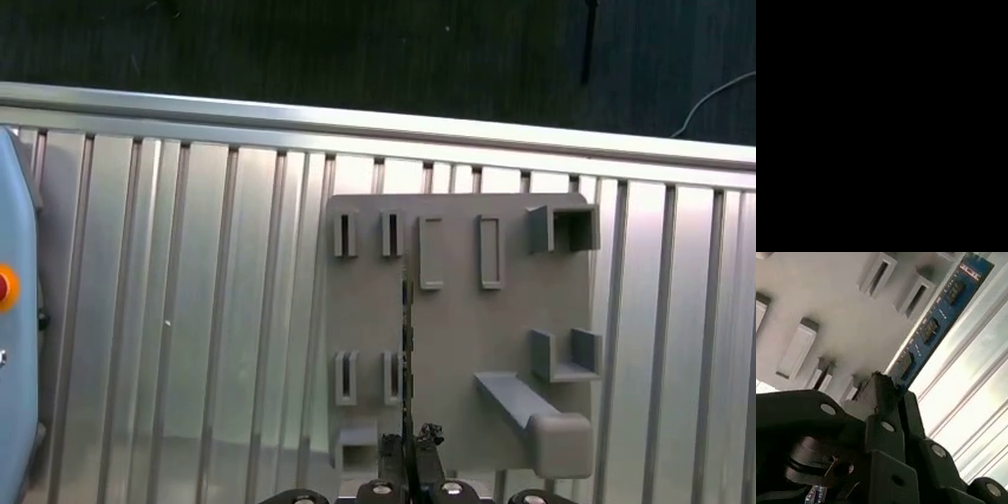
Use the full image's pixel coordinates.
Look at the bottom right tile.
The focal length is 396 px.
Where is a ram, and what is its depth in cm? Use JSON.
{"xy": [942, 302], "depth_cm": 14.9}
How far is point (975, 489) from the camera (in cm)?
12.6
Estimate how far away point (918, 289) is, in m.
0.32
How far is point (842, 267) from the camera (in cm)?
32.6
